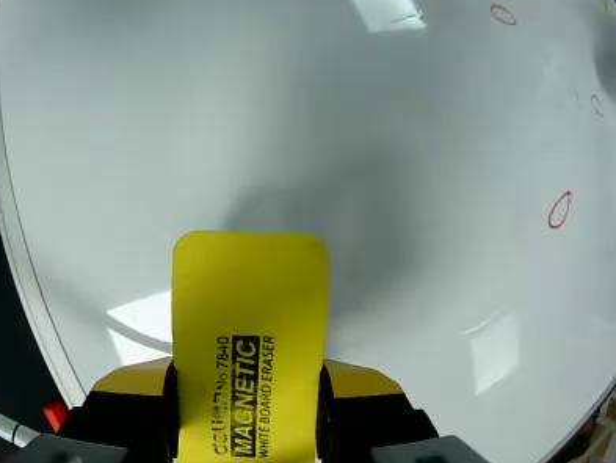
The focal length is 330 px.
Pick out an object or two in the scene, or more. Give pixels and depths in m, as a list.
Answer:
- eraser [248, 324]: 0.089 m

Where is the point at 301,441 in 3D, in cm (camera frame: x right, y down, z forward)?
(0.1, 6.6, 8.9)

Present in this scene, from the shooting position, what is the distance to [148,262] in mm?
147

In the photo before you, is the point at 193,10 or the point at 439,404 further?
the point at 439,404

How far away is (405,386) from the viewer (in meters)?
0.175

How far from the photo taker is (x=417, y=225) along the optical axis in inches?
6.86

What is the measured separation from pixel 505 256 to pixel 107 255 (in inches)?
9.22

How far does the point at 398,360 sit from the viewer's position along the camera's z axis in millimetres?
174

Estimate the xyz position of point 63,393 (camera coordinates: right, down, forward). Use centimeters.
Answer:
(-13.6, 9.8, 13.6)

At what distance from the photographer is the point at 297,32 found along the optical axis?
6.32 inches

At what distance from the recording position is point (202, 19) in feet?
0.492

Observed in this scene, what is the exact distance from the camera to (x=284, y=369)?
0.090m

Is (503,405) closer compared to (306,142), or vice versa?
(306,142)

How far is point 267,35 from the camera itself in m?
0.157

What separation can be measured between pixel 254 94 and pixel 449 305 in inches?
6.24

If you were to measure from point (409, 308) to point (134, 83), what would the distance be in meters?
0.192

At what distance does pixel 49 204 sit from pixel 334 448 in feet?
0.562
